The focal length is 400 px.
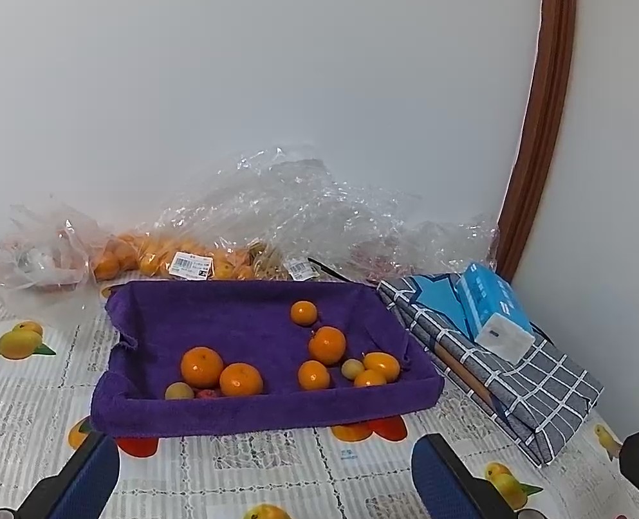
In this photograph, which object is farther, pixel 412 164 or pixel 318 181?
pixel 412 164

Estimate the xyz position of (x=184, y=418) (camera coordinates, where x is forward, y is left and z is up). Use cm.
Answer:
(29.9, 11.3, -13.3)

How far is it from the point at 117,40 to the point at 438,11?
53.2cm

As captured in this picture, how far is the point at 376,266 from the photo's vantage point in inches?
25.43

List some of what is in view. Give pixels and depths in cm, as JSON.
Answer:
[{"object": "purple towel", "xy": [266, 410], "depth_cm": 32.5}]

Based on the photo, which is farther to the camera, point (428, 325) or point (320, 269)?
point (320, 269)

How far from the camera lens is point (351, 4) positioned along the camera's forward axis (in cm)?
55.3

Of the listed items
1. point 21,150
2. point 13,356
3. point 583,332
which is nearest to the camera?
point 13,356

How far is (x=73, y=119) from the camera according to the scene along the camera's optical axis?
49.3cm

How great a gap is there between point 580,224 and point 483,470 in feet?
1.820

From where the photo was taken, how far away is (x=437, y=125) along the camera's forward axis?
2.263 feet

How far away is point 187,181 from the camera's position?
1.944ft

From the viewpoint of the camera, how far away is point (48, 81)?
17.82 inches

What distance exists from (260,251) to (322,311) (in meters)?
0.141

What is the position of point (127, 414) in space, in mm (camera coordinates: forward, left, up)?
(277, 156, -124)

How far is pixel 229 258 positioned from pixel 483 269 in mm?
395

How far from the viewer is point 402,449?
34.9cm

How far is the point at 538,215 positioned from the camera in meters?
0.759
